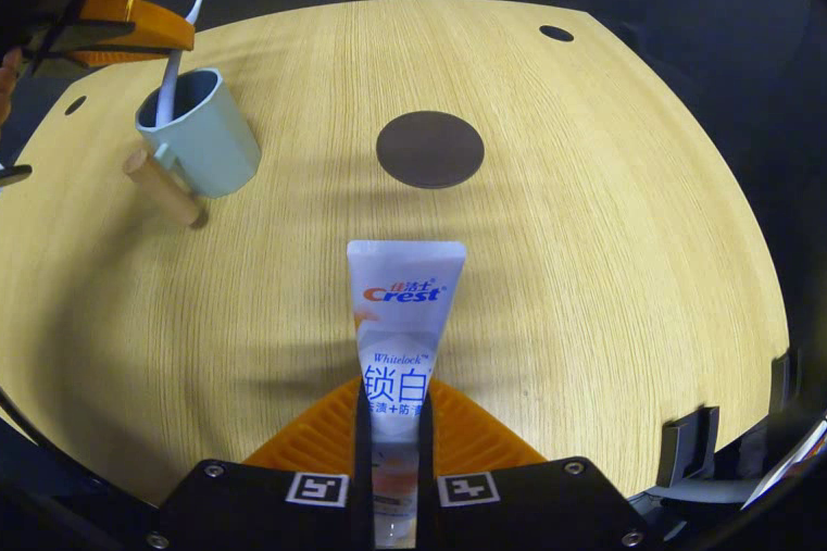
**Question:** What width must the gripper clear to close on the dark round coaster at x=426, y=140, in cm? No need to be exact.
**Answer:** Close to 10 cm.

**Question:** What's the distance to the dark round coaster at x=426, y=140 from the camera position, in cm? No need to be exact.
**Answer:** 30 cm.

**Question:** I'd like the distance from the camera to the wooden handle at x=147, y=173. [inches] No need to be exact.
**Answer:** That's 7 in.

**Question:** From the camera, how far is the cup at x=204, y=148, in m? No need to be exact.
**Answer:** I'd estimate 0.23 m.

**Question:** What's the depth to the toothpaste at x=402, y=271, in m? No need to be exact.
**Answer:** Around 0.10 m.

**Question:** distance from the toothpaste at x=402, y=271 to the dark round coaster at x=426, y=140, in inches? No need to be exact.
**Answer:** Around 9 in.

